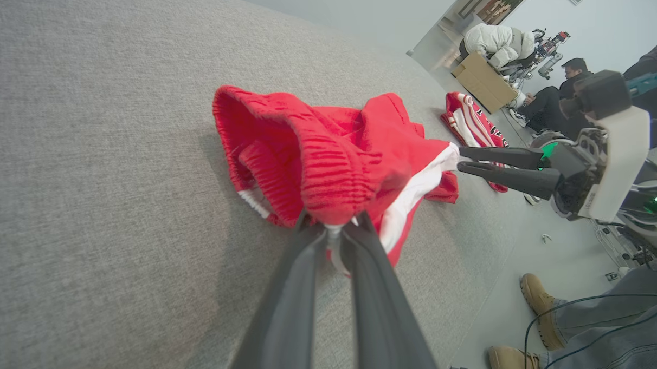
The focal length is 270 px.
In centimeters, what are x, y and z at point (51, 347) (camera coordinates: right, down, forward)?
(-10.6, 6.3, 9.4)

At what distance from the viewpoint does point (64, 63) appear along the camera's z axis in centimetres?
14.8

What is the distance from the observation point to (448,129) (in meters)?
0.457

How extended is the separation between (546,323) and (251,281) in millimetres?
1162

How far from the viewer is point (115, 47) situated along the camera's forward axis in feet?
0.570

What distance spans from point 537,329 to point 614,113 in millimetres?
1040

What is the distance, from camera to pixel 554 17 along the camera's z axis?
3147 millimetres

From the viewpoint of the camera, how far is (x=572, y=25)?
307.5 cm

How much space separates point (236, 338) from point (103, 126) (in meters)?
0.137

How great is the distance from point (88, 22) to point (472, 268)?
1.368 ft

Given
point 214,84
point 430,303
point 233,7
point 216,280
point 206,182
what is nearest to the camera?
point 216,280

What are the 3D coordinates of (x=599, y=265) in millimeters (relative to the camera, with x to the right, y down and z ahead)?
(1862, 562, 1755)

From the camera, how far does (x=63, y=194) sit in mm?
118

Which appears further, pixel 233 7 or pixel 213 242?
pixel 233 7

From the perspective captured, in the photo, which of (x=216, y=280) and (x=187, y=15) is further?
(x=187, y=15)

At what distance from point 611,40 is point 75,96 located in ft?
15.530

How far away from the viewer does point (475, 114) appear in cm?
43.6

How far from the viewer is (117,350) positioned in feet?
0.345

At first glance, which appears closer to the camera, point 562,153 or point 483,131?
point 562,153

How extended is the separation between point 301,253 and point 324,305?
0.112m

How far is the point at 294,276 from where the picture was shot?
0.216 feet

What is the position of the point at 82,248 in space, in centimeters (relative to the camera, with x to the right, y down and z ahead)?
(-11.0, 2.9, 11.3)

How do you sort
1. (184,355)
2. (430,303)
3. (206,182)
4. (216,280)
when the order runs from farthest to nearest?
(430,303) → (206,182) → (216,280) → (184,355)
